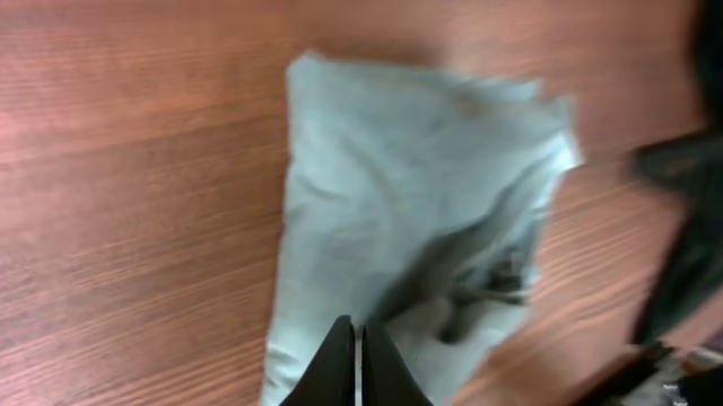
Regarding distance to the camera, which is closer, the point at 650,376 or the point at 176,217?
the point at 176,217

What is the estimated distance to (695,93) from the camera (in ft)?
1.238

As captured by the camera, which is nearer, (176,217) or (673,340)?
(176,217)

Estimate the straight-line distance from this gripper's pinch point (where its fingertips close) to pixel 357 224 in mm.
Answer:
124

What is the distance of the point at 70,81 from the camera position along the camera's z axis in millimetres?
155

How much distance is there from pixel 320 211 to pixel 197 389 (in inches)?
4.82

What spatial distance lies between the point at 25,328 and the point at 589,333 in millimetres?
449

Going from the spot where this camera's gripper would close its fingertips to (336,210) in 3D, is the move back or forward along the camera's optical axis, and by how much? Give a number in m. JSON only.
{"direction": "forward", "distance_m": 0.117}

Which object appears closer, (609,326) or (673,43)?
(673,43)

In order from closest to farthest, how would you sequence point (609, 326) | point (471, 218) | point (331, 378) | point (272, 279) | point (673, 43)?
point (331, 378)
point (272, 279)
point (471, 218)
point (673, 43)
point (609, 326)

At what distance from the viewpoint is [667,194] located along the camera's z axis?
392 millimetres

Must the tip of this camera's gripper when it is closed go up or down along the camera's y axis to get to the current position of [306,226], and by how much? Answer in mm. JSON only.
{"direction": "up", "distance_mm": 21}

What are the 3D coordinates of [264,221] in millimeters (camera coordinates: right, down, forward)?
(-54, 10, 204)

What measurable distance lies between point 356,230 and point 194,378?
0.123 metres

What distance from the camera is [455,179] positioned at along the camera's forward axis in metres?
0.227

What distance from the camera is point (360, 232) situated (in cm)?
21.9

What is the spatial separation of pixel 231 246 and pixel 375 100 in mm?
113

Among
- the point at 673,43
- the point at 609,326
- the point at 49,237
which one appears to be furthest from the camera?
the point at 609,326

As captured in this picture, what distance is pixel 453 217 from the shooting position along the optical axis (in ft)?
0.762

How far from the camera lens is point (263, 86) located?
0.622ft

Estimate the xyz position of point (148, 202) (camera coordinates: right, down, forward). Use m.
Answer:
(-0.104, -0.001, 0.177)

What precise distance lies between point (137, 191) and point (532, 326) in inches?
12.91

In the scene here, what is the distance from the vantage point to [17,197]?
15.5cm

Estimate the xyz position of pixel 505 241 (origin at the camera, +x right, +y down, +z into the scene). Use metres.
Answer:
(0.095, 0.025, 0.244)

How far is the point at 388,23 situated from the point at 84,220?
0.616 ft

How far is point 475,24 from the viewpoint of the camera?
0.240 m

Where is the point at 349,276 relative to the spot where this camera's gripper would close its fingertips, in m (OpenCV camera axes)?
(-0.007, 0.011, 0.129)
